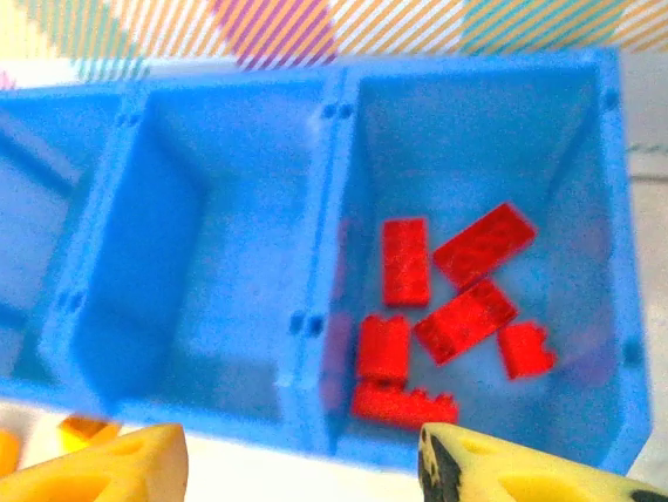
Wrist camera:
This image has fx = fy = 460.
**Question:** From the fingertips, how far forward (along the gripper axis) is the tray near column 218, row 167 in millimetres?
**Answer:** 334 mm in the pointing direction.

**Question:** What left-right shift would put the TCP in line with the tray near column 218, row 167 in millimetres?
**Answer:** My estimate is 70 mm to the left.

